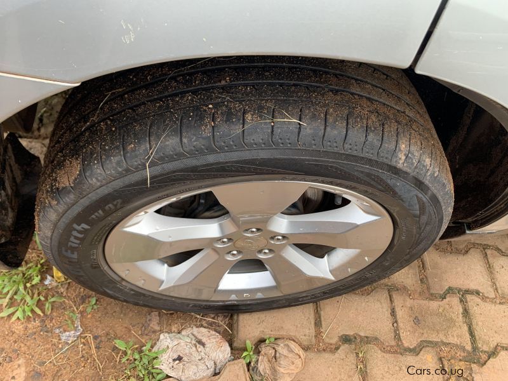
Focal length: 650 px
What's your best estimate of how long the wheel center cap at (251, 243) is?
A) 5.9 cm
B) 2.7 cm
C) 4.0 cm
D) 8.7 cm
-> A) 5.9 cm
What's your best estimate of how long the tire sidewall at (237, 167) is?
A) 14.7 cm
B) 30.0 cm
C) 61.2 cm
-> C) 61.2 cm
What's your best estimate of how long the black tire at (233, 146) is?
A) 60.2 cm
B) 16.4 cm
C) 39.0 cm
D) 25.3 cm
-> A) 60.2 cm
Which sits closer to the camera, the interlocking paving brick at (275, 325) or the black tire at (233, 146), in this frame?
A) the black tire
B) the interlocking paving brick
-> A) the black tire
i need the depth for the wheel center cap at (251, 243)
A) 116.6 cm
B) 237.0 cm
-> A) 116.6 cm
